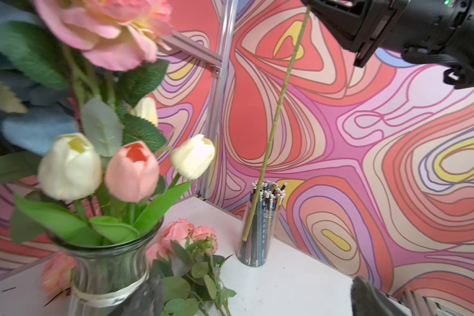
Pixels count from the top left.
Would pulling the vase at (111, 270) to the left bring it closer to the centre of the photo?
No
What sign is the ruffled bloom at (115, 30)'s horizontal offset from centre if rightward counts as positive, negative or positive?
Negative
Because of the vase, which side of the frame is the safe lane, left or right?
Right
